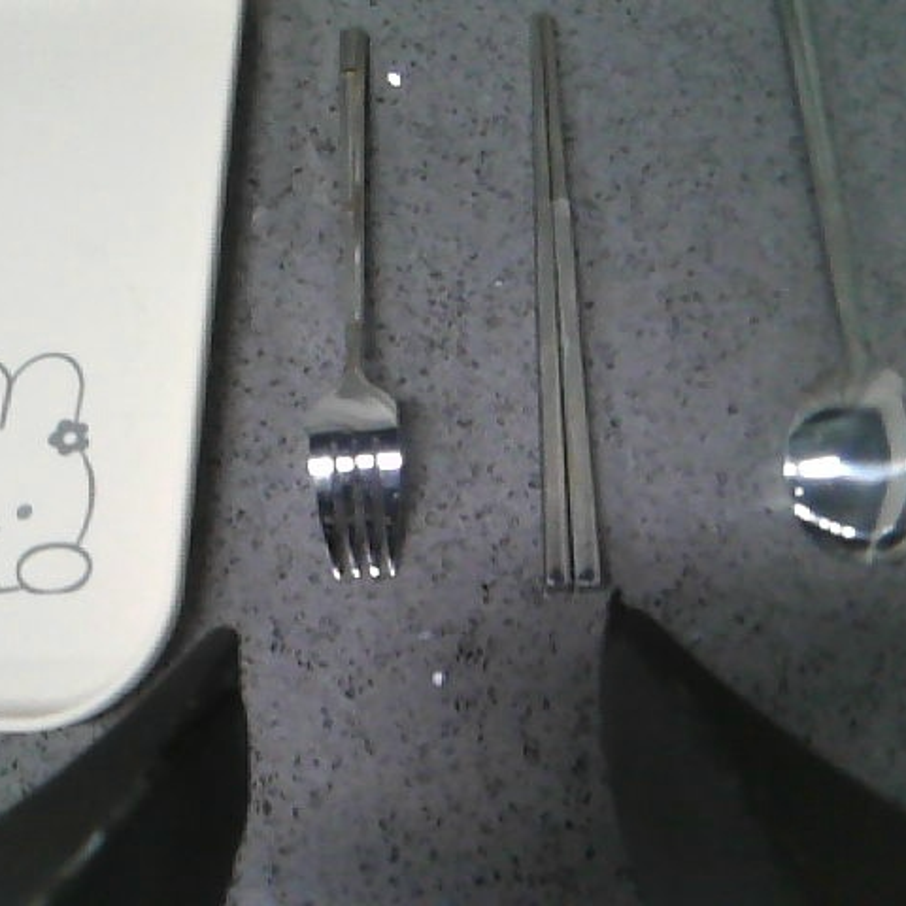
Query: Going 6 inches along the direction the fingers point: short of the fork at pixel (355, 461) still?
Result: no
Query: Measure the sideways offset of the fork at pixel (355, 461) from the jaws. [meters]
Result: left: 0.017 meters
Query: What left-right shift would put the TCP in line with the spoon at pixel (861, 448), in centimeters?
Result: right: 11.1 centimeters
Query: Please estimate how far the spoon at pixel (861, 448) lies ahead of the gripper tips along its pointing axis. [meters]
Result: 0.122 meters
